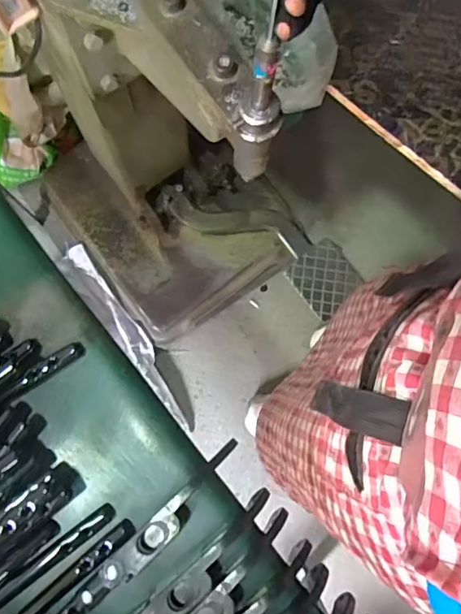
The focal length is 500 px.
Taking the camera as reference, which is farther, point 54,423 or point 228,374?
point 228,374

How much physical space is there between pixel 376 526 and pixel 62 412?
0.286 meters

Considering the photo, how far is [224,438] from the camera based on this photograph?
1.230m

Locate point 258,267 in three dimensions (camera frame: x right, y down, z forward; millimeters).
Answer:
(68, -97, 1232)

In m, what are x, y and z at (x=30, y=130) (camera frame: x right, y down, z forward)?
(-0.441, -0.390, 1.088)

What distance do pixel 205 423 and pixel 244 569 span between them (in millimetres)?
795

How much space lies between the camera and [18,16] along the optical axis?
52.6 cm

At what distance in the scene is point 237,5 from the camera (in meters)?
0.528

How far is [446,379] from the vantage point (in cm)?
20.0

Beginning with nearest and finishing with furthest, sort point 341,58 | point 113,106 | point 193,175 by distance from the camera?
point 341,58 < point 113,106 < point 193,175

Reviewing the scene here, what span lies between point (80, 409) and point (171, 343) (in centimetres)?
76.2

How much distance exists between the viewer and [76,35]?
1.767 feet

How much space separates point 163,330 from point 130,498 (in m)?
0.743

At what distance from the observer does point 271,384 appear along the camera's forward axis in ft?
4.106

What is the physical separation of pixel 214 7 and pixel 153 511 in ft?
1.646

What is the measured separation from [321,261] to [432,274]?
749 millimetres

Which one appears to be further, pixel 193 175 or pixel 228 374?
pixel 228 374

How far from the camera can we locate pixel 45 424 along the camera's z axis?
46.7cm

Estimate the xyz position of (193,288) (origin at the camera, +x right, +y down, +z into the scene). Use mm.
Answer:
(-91, -45, 1203)

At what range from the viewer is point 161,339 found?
4.017 feet

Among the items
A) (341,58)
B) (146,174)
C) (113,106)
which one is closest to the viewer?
(341,58)

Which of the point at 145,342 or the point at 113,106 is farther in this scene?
the point at 145,342

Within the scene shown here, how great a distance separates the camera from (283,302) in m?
1.277
